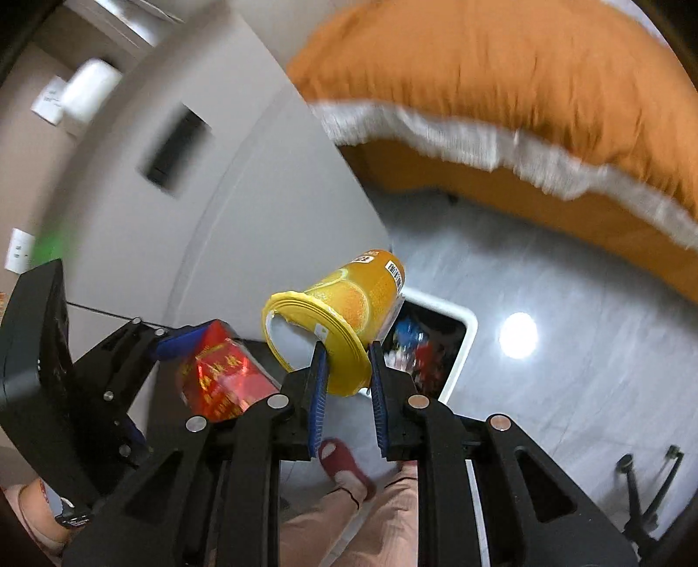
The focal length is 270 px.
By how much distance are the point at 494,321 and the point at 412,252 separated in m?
0.323

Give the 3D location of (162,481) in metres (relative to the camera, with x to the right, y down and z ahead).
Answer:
(-0.048, 0.050, 0.043)

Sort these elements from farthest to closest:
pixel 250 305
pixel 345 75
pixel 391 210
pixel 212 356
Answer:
1. pixel 391 210
2. pixel 345 75
3. pixel 250 305
4. pixel 212 356

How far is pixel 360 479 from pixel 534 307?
71.0 centimetres

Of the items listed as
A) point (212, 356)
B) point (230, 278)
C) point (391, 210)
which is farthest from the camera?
point (391, 210)

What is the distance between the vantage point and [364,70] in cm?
37.3

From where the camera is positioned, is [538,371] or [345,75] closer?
[345,75]

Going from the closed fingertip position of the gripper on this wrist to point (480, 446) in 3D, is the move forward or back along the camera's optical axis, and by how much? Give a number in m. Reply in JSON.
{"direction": "back", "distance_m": 0.067}

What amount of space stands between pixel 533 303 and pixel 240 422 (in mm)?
794

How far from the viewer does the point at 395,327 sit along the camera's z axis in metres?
0.697

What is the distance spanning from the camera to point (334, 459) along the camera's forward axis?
683 mm

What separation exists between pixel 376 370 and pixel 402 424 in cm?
2.8

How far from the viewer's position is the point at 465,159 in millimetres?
413

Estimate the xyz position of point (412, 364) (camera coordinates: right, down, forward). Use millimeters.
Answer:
(168, 200, 660)

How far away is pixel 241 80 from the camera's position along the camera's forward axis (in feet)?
0.672

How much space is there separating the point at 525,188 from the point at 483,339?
41.2 centimetres

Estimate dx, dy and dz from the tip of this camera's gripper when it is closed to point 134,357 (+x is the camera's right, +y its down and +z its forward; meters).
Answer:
(-0.142, 0.010, 0.003)

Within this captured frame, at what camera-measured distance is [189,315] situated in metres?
0.259

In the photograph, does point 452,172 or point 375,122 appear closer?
point 375,122

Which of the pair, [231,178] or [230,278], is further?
[230,278]

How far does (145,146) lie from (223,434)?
0.756 ft

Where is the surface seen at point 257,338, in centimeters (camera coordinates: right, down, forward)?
(-13.2, 7.5, 37.7)

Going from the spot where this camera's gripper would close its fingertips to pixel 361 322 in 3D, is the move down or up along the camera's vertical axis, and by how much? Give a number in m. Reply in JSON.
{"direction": "up", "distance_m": 0.021}

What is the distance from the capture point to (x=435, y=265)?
2.517 ft

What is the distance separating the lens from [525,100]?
0.271m

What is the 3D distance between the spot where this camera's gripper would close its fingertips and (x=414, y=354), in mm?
578

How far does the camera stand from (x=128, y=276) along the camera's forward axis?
18.3cm
